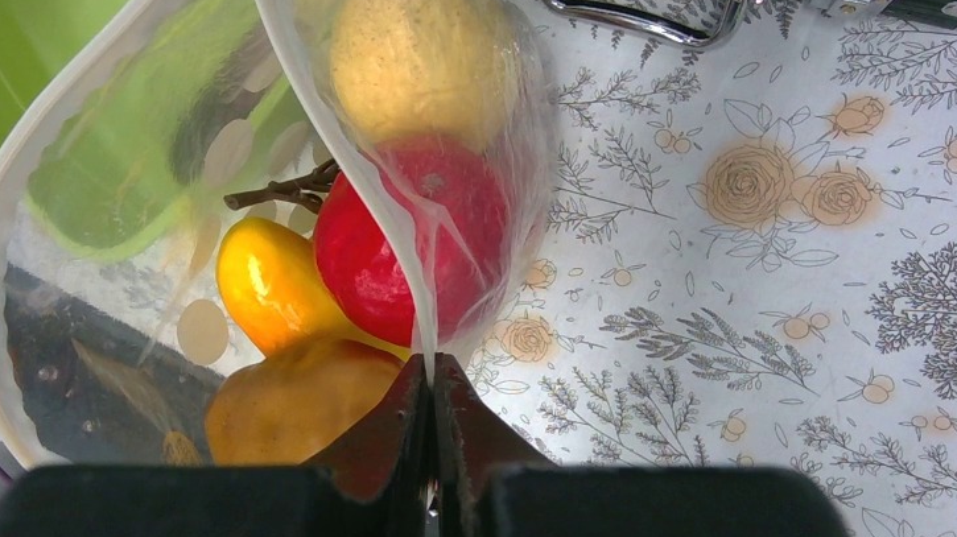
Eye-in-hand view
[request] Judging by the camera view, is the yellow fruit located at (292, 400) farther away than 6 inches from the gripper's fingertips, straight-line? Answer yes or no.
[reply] No.
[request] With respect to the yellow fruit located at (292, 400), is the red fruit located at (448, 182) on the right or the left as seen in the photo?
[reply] Right.
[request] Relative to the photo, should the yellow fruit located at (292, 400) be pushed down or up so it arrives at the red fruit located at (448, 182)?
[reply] Up.
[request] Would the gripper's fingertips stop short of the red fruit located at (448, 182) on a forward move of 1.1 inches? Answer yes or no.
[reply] Yes.
